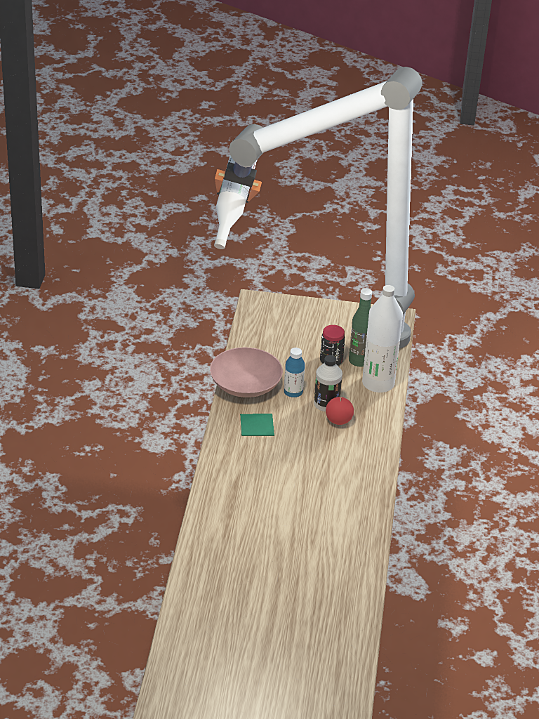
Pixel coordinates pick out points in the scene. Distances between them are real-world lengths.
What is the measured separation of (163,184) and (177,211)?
7.62 inches

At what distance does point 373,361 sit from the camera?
171.37 inches

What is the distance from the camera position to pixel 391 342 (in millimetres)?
4308

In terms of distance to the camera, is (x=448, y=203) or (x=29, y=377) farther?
(x=448, y=203)

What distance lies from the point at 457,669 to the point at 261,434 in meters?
0.857

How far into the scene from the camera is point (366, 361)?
172.22 inches

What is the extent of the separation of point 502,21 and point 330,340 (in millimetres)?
2733

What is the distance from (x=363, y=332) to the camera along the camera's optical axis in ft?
14.497

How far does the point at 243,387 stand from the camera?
4.392 m

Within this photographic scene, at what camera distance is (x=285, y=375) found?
14.282 feet

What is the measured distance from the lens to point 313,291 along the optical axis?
578.2cm

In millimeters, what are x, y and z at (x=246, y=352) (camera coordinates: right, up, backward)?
(-62, 20, -4458)

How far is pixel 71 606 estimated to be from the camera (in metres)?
4.572

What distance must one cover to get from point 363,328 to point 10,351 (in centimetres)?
151.2

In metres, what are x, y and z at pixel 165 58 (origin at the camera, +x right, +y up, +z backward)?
(-0.442, 1.284, -7.054)

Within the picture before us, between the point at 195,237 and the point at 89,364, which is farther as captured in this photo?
the point at 195,237

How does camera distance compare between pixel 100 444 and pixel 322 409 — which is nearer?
pixel 322 409
